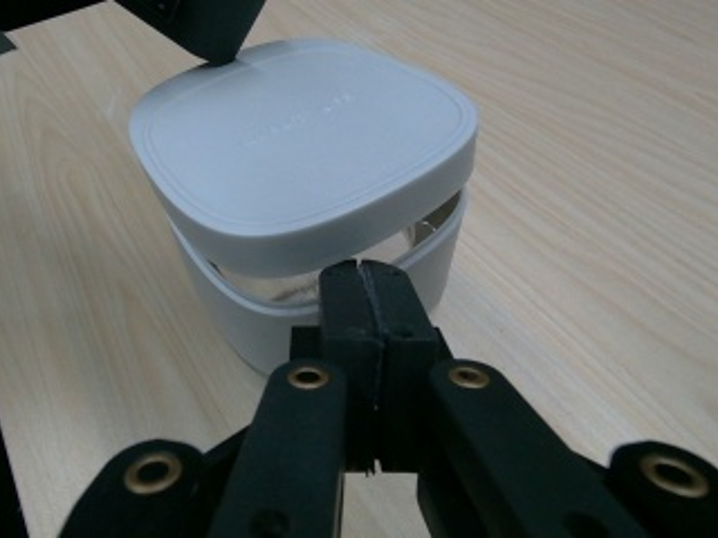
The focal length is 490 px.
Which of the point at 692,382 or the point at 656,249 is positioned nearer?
the point at 692,382

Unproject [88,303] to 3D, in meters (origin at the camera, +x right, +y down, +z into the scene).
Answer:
(-0.130, 0.017, 0.223)

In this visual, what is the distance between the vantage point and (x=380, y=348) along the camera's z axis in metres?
0.080

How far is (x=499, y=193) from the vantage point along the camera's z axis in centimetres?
27.1

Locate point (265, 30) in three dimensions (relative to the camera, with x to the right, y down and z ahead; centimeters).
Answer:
(-7.3, -18.7, 37.4)

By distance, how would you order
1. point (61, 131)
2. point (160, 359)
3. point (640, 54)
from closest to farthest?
point (160, 359) → point (61, 131) → point (640, 54)

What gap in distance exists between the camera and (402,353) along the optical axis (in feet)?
0.259

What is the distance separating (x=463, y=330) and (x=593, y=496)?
0.554 feet

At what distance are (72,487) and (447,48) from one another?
1.148 ft

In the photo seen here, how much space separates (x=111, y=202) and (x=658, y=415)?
0.917ft

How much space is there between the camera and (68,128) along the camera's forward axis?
11.84 inches

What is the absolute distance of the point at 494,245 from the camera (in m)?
0.249

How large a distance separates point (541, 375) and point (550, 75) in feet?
0.739

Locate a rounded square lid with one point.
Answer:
(299, 140)

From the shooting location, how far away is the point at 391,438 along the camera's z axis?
0.266 feet

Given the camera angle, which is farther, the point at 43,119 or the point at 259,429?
the point at 43,119

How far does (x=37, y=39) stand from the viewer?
0.366m

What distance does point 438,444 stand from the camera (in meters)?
0.075
